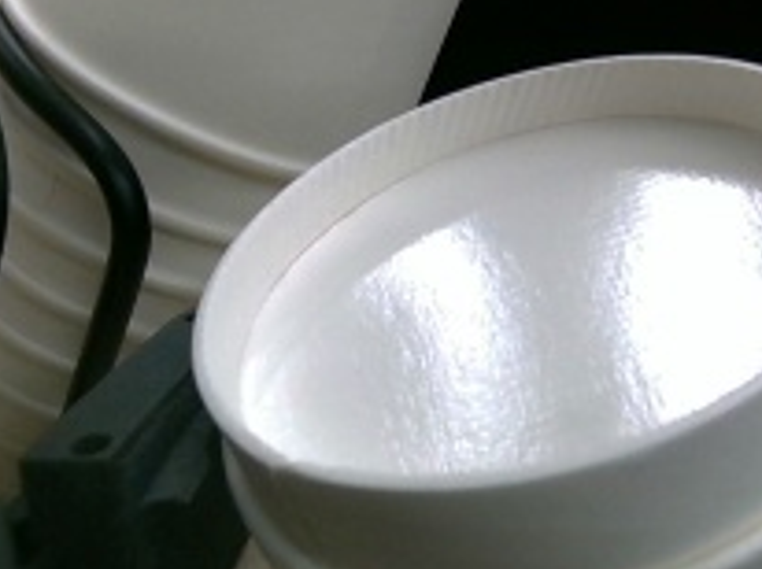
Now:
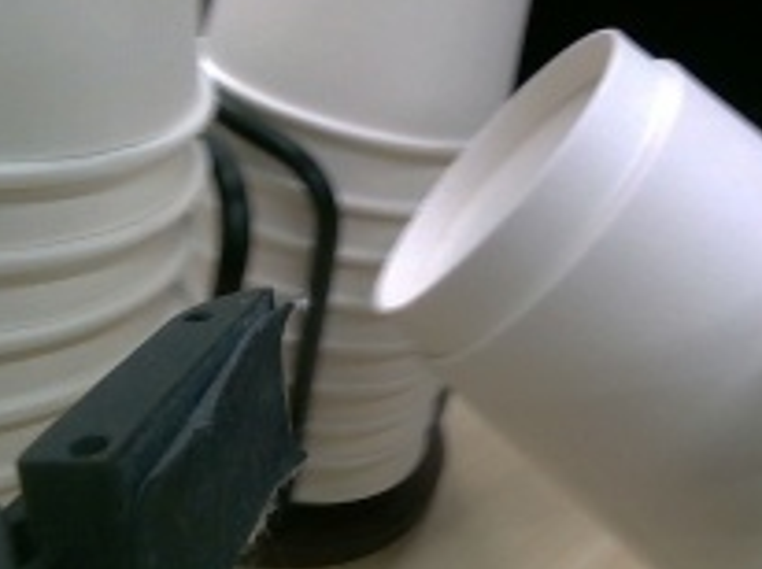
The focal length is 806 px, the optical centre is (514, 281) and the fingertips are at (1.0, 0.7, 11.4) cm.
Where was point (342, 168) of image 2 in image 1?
[162, 172]
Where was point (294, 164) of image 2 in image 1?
[95, 160]
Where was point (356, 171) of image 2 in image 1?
[183, 180]
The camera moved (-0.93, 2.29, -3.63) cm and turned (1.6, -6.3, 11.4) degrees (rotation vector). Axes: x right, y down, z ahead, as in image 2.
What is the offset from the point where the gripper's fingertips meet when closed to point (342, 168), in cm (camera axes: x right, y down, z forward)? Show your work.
Match in image 1: (162, 172)
Lens distortion: small
Corrected for the turn = (162, 172) rotated by (-1.6, 6.3, -11.4) degrees = (252, 259)
Shift in y = 259 − 168 = 91 px
Pixels from centre = 259 − 281 = -22 px
Depth = (focal length × move down − pixels from centre × move ahead) / shift = (806 × 2.29 − (-22) × (-3.63)) / 91 = (1845.74 − 79.86) / 91 = 1765.88 / 91 = 19.4 cm
Right of the camera = (x − centre x) × depth / focal length = (342 − 514) × 19.4 / 806 = -4.1 cm
Down from the camera = (y − centre y) × depth / focal length = (168 − 281) × 19.4 / 806 = -2.7 cm
Offset = (right, down, depth) − fingertips = (-4.1, -2.7, 19.4) − (1.0, 0.7, 11.4) = (-5.1, -3.4, 8.0) cm
Is that point where the fingertips would close? no
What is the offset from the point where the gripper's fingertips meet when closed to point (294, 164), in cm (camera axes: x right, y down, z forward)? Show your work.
Match in image 1: (95, 160)
Lens distortion: small
Corrected for the turn = (95, 160) rotated by (-1.6, 6.3, -11.4) degrees = (190, 260)
Shift in x = 190 − 294 = -104 px
Pixels from centre = 190 − 514 = -324 px
Depth = (focal length × move right − pixels from centre × move ahead) / shift = (806 × (-0.93) − (-324) × (-3.63)) / (-104) = (-749.58 − 1176.12) / (-104) = -1925.7 / (-104) = 18.5 cm
Right of the camera = (x − centre x) × depth / focal length = (294 − 514) × 18.5 / 806 = -5.0 cm
Down from the camera = (y − centre y) × depth / focal length = (164 − 281) × 18.5 / 806 = -2.7 cm
Offset = (right, down, depth) − fingertips = (-5.0, -2.7, 18.5) − (1.0, 0.7, 11.4) = (-6.0, -3.4, 7.1) cm
Is that point where the fingertips would close? no
